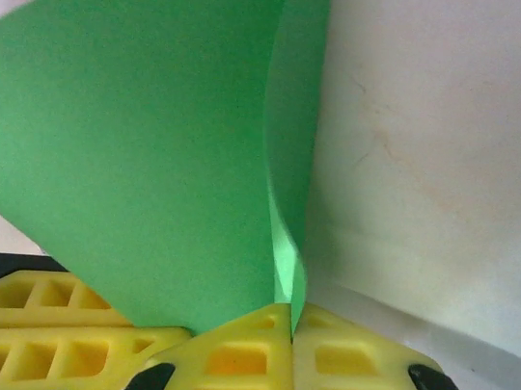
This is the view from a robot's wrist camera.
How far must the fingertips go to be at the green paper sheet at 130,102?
6.3 cm
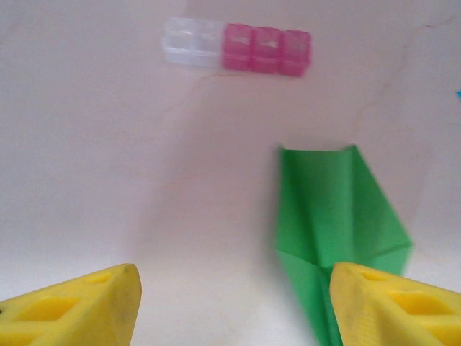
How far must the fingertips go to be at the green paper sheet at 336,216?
15.9 cm
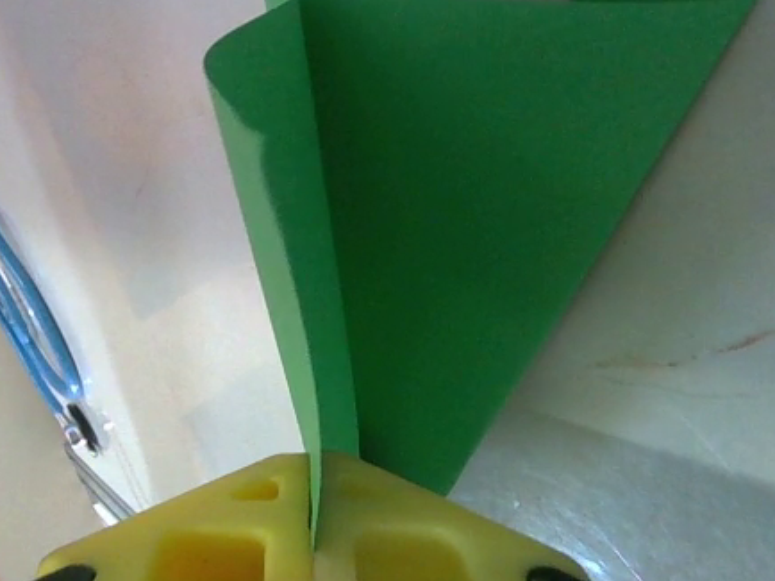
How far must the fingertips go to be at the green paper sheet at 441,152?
5.3 cm
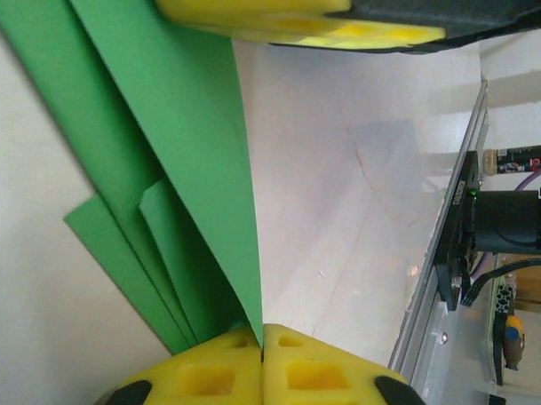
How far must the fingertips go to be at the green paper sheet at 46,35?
8.2 cm
